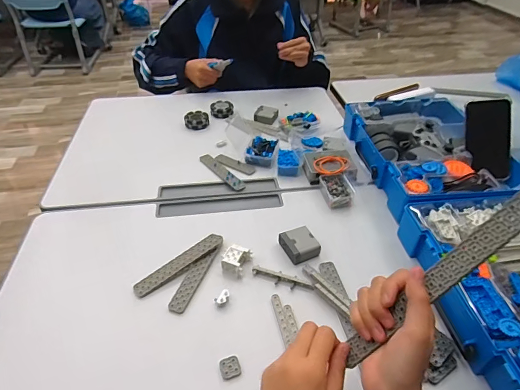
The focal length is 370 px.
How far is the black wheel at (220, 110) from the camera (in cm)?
100.3
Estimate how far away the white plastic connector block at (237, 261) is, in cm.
59.8
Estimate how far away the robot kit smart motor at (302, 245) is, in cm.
62.2
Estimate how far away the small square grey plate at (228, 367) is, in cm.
47.7
